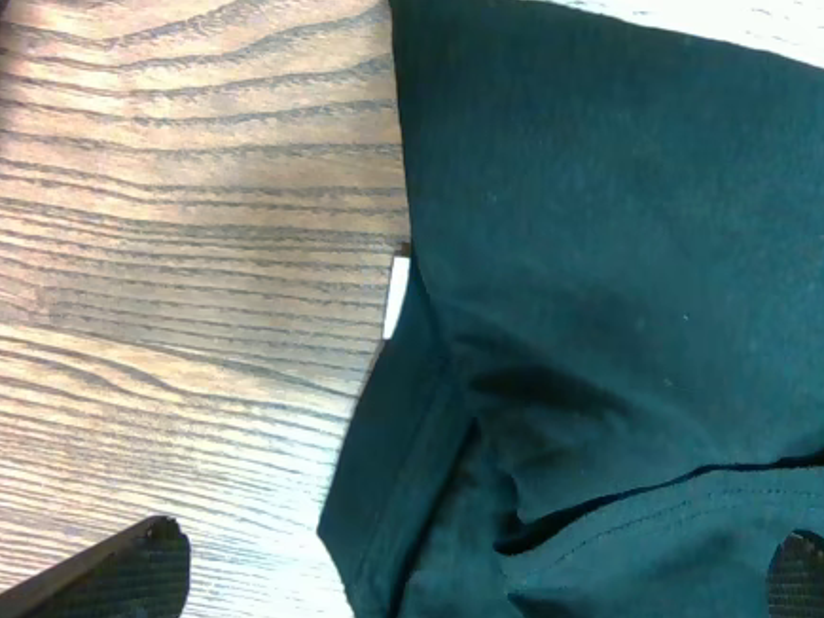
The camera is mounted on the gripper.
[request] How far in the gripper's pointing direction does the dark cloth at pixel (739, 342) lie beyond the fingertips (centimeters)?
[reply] 8.5 cm
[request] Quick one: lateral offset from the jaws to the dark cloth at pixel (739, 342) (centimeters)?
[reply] 7.3 cm to the right
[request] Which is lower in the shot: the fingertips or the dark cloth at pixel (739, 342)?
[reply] the fingertips
